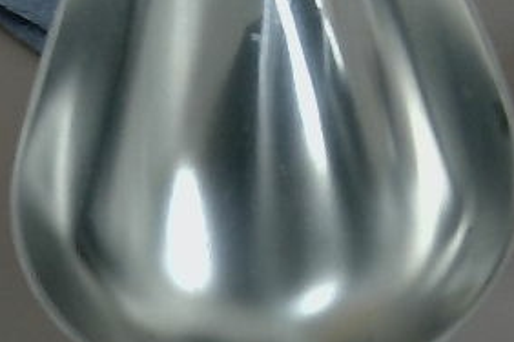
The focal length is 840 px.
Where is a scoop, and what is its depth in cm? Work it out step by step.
Pixel: (268, 181)
Edge pixels: (15, 180), (461, 319)
Span in the image = sqrt((461 - 15)**2 + (319 - 180)**2) = 467 px
True span ~ 8.5 cm
Distance = focal length * true span / span in the image = 840 * 8.5 / 467 = 15.3 cm
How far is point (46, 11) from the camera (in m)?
0.369
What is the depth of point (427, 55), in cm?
16.1
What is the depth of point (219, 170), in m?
0.152
